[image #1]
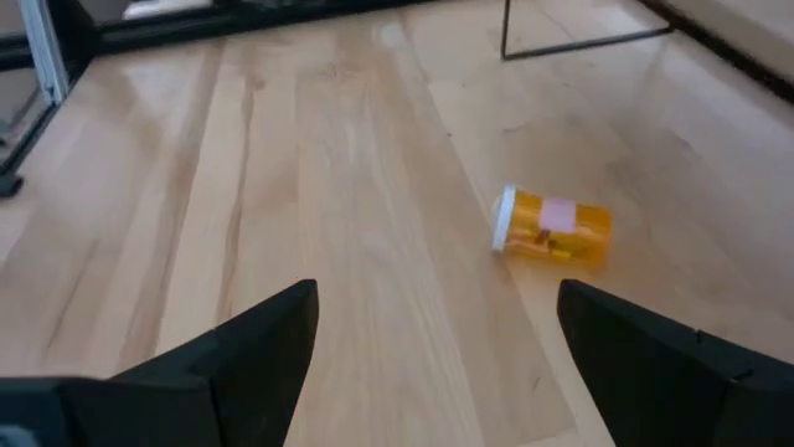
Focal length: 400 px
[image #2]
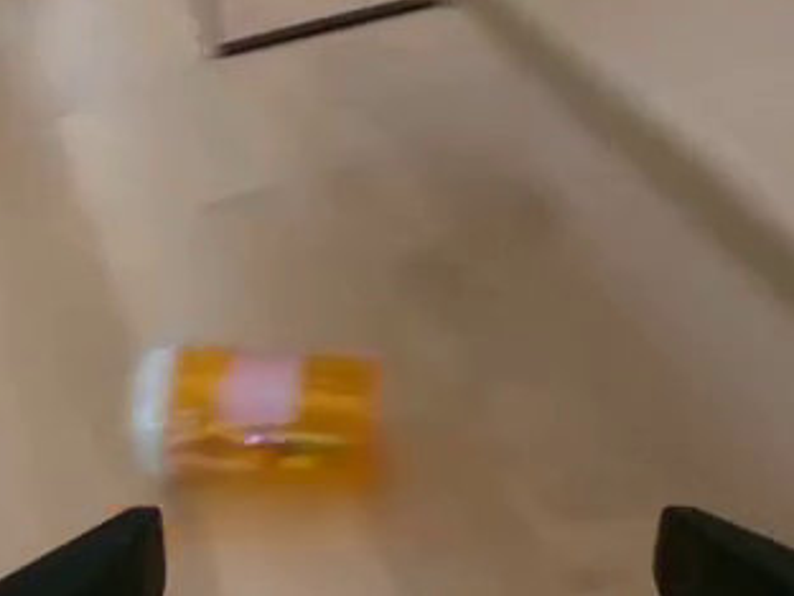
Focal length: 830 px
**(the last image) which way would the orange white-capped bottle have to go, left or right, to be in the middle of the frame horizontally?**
Right.

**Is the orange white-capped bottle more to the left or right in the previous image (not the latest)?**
Right.

